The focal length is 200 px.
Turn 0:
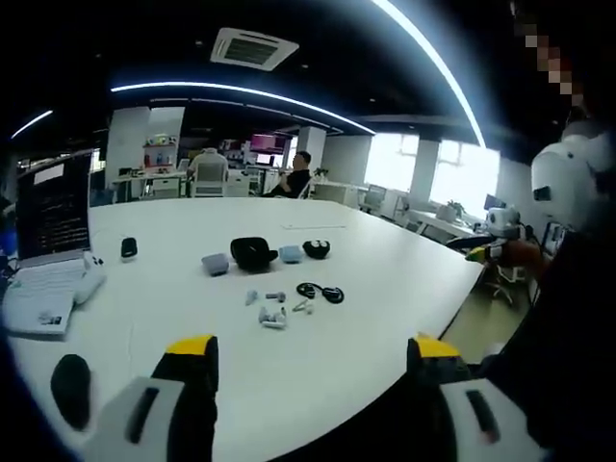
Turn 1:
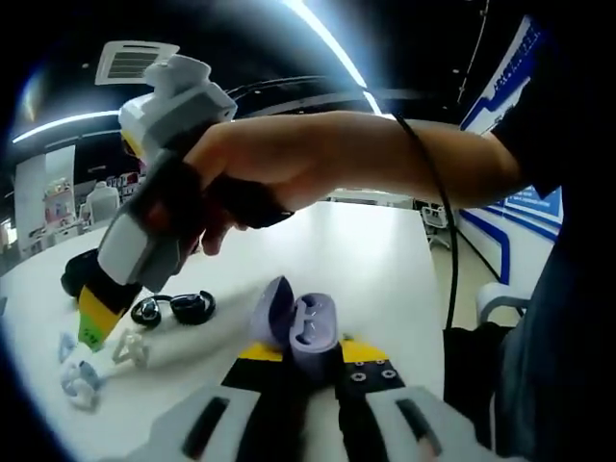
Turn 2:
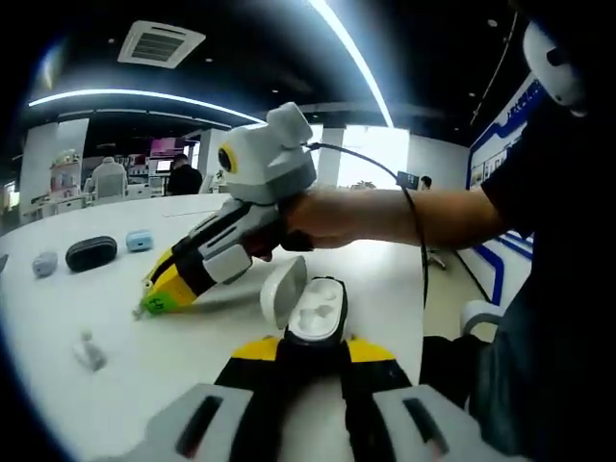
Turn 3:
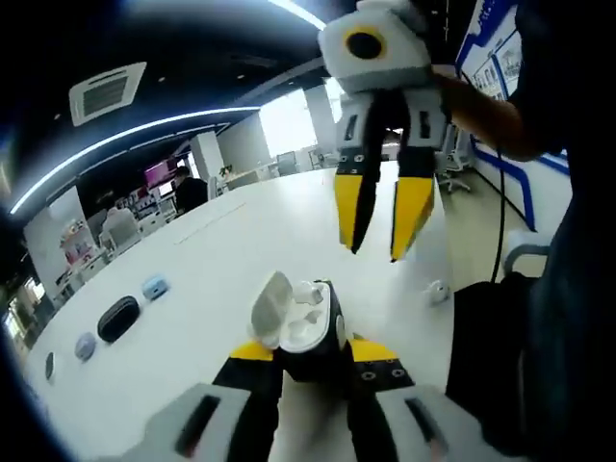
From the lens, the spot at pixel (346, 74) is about 0.4 ft away.
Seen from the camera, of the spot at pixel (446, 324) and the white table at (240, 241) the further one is the white table at (240, 241).
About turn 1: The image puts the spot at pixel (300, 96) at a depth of 12.0 ft.
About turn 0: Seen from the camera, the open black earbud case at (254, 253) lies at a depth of 1.4 ft.
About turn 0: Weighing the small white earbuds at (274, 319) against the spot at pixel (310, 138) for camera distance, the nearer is the small white earbuds at (274, 319).
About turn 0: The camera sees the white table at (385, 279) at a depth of 1.5 ft.
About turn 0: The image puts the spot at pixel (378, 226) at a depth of 3.2 ft.
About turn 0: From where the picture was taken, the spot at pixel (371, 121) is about 15.1 ft away.
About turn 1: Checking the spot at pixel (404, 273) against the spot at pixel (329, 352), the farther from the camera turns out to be the spot at pixel (404, 273).
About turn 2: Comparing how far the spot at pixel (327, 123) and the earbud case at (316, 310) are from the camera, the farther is the spot at pixel (327, 123).
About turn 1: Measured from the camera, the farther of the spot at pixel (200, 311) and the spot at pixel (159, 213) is the spot at pixel (200, 311).
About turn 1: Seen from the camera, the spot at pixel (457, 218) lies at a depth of 10.2 ft.
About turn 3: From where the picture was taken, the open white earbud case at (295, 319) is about 0.3 ft away.
